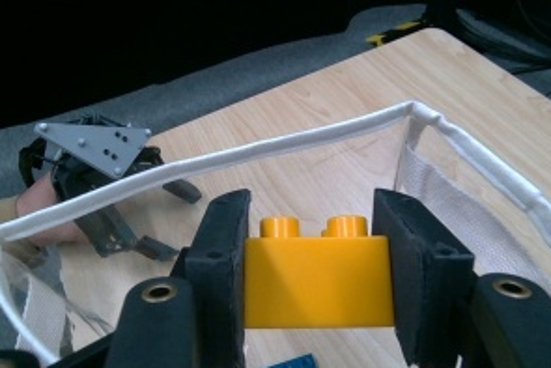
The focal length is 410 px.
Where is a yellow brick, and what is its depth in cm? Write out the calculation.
Pixel: (316, 281)
Opposite edges: (319, 236), (319, 327)
Size in the image = 327 - 236 = 91 px
Physical size ~ 2.0 cm
Depth = focal length * physical size / size in the image = 410 * 2.0 / 91 = 9.0 cm
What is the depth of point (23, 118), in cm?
129.0
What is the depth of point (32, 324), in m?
0.21
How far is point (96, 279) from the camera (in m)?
0.40
